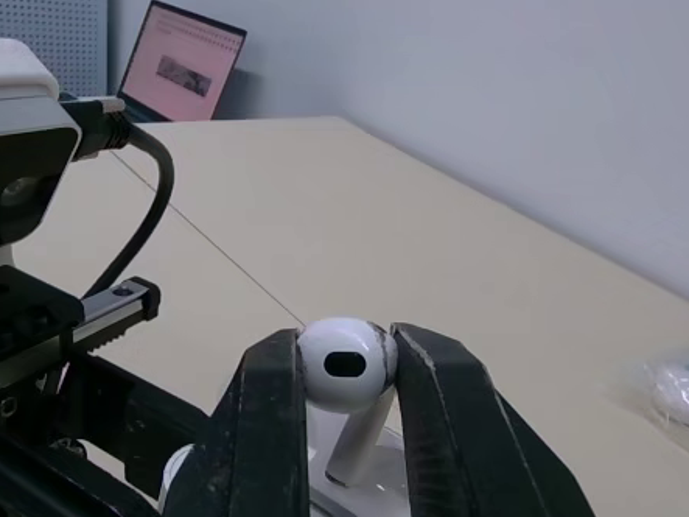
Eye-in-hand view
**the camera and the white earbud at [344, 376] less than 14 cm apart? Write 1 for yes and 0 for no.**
1

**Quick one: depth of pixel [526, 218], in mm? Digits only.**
732

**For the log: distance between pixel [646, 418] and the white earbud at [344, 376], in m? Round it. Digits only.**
0.40

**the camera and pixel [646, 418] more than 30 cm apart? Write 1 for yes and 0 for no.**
1

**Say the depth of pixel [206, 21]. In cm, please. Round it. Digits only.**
110

